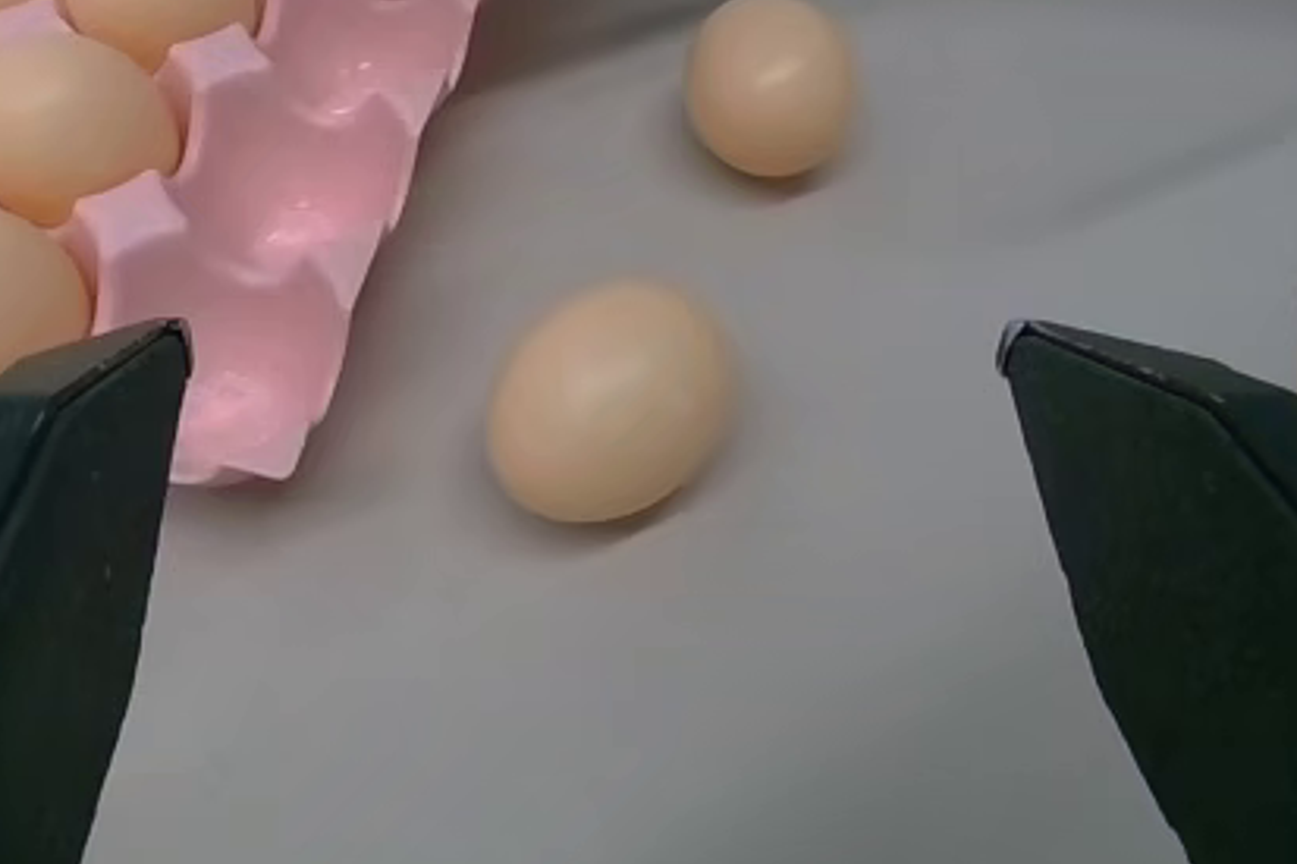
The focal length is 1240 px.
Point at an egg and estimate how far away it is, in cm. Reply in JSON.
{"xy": [617, 391], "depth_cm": 19.7}
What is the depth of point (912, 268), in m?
0.259
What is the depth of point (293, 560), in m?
0.210
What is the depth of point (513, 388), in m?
0.204
